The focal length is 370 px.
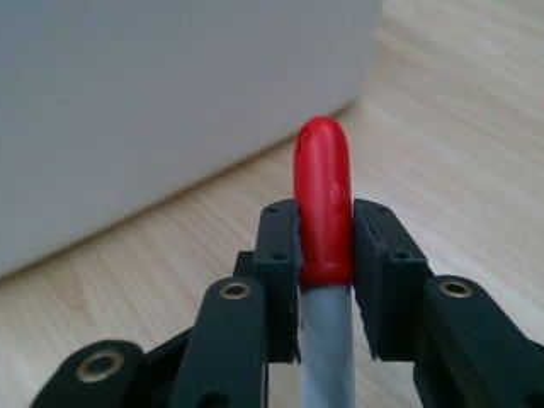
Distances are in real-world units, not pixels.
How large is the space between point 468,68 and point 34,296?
275mm

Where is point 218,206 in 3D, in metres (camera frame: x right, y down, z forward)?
(-0.026, 0.001, 0.185)

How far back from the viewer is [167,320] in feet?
0.51

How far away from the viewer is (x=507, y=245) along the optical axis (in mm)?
165

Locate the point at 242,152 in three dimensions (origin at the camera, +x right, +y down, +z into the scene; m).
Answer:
(-0.014, -0.025, 0.181)

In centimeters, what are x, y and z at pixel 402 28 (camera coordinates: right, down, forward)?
(9.6, -12.9, 26.5)

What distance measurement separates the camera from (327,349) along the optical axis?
9.1 cm

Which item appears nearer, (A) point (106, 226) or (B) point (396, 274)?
(B) point (396, 274)

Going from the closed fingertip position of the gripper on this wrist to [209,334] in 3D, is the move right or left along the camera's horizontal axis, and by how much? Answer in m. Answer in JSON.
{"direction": "left", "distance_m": 0.025}

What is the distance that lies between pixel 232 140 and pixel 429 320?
125 mm

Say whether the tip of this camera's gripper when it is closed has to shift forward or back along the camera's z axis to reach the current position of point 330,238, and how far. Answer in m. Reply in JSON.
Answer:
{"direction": "back", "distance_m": 0.018}

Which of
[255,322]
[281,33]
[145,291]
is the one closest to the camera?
[255,322]

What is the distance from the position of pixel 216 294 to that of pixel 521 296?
0.479ft

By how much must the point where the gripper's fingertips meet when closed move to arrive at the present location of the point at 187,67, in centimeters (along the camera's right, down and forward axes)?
(-4.4, -5.4, 1.7)

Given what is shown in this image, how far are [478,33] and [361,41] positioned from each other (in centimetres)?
14.4

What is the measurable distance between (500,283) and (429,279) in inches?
4.43

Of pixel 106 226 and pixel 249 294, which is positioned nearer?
pixel 249 294

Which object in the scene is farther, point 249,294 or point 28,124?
point 28,124

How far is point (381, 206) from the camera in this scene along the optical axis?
95 mm

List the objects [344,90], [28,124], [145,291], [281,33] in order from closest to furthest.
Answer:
[28,124]
[281,33]
[145,291]
[344,90]

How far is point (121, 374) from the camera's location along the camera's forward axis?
0.06m

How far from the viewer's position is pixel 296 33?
0.14m

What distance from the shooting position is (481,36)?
0.26m

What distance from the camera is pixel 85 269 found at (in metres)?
0.17

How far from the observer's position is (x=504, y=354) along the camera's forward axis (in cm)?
5.1

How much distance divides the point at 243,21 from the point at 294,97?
0.05 m

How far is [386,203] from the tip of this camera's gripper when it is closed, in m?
0.08
